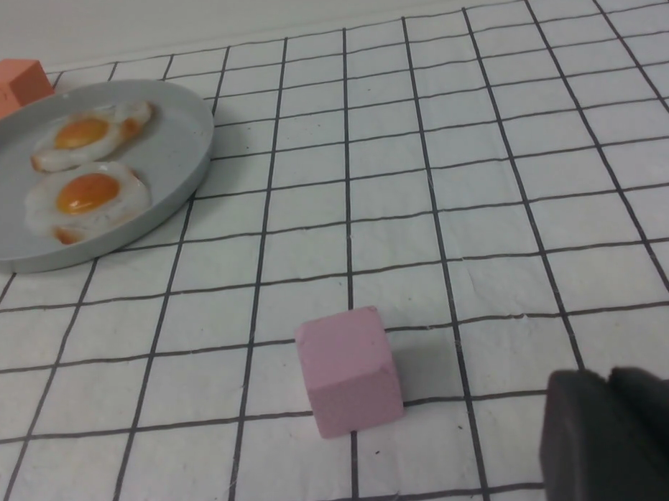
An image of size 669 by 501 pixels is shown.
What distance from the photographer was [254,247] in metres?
0.362

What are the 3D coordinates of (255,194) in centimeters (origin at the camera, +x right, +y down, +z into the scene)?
(-4.8, -3.4, 39.7)

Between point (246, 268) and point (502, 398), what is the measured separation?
0.152 m

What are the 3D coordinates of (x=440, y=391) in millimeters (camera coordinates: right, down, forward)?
(45, 60, 274)

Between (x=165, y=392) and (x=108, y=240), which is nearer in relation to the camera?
(x=165, y=392)

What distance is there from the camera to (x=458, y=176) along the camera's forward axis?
37.8 centimetres

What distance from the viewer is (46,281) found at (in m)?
0.368

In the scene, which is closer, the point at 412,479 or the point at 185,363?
the point at 412,479

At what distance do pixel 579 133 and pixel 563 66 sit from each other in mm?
80

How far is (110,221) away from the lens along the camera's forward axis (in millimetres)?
387

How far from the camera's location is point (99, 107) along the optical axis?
48.6cm

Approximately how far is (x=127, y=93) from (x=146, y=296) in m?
0.205

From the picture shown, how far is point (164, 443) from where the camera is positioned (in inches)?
10.95

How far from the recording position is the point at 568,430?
9.2 centimetres

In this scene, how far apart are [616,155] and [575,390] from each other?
0.999 ft

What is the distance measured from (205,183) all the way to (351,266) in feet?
0.421

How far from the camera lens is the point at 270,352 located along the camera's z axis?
12.01 inches

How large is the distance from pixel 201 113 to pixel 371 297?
0.206m

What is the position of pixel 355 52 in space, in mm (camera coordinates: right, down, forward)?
(16, -155, 511)

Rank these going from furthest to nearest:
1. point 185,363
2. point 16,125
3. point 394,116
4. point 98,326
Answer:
point 16,125, point 394,116, point 98,326, point 185,363

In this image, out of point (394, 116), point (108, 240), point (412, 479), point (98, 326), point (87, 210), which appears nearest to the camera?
point (412, 479)

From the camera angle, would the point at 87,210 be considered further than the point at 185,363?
Yes

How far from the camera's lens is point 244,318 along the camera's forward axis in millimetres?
324
